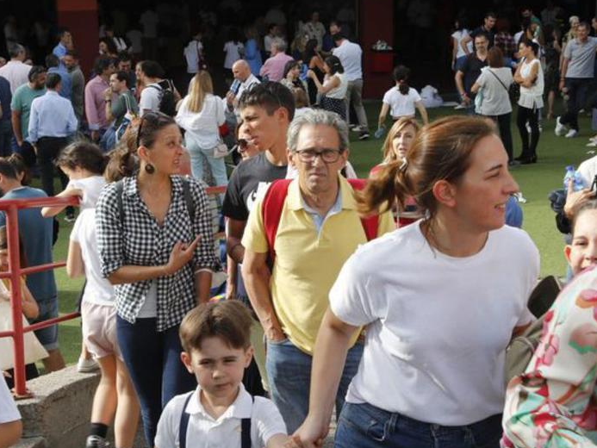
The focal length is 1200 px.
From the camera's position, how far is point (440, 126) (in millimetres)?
3421

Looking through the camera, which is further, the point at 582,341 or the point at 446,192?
the point at 446,192

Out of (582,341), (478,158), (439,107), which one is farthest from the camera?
(439,107)

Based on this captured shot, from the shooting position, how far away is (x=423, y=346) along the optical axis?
339 cm

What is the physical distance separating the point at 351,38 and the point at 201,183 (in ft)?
63.9

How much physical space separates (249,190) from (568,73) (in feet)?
48.5

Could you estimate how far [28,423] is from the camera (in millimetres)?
6365

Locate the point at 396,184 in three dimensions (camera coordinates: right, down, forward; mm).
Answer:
(296, -118, 3637)

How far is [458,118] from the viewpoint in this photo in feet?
11.5

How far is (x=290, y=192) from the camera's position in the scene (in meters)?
4.86

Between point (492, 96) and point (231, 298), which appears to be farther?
point (492, 96)

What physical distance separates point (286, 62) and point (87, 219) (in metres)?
12.9

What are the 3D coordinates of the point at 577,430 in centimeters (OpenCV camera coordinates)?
(58, 43, 254)

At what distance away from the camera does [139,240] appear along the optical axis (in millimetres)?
5497

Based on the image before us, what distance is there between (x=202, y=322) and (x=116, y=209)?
126 centimetres

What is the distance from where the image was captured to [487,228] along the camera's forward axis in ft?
11.1

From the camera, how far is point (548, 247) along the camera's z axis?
1174 cm

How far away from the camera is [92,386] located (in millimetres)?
6805

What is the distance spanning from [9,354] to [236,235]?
1.77 metres

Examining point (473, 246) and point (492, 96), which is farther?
point (492, 96)

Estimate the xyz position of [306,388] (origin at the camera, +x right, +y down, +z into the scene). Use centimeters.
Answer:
(3, 66, 481)

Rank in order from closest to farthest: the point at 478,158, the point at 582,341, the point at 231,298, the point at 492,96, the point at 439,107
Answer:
1. the point at 582,341
2. the point at 478,158
3. the point at 231,298
4. the point at 492,96
5. the point at 439,107

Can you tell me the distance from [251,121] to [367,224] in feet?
3.61
